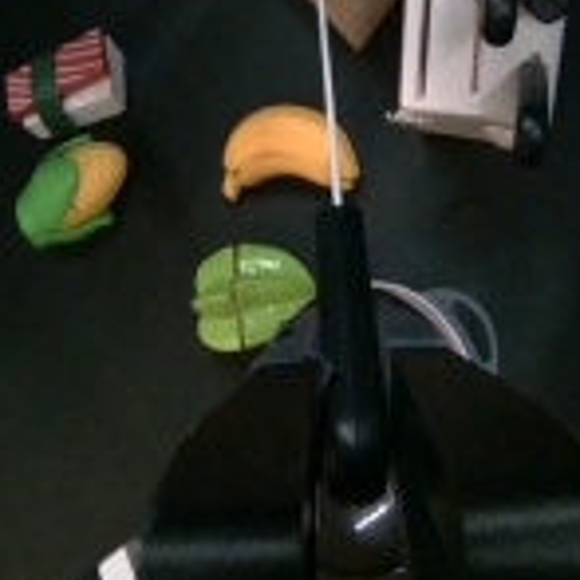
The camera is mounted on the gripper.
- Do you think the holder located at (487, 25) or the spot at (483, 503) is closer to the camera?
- the spot at (483, 503)
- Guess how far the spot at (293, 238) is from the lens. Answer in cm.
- 40.3 cm
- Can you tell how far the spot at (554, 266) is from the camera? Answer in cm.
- 35.3 cm
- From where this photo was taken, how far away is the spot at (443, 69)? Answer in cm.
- 27.2 cm
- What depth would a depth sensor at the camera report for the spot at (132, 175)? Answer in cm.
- 44.5 cm
